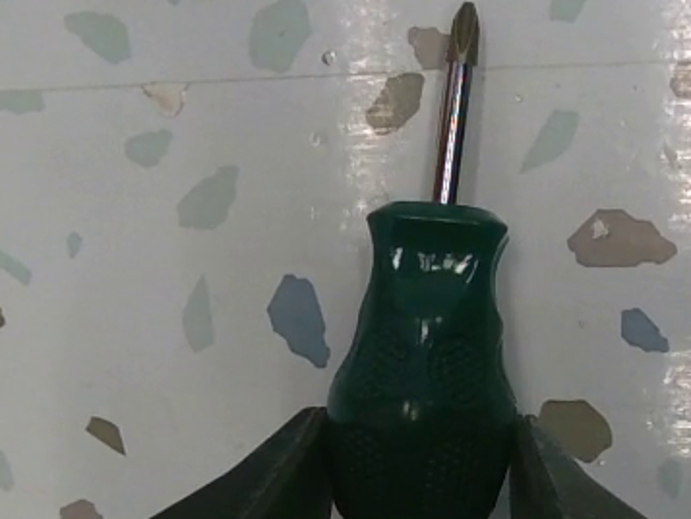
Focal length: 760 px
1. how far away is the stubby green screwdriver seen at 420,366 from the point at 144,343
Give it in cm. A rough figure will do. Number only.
7
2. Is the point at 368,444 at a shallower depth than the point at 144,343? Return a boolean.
True
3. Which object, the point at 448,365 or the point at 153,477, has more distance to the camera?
point at 153,477
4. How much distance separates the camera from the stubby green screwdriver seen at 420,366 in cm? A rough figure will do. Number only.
13
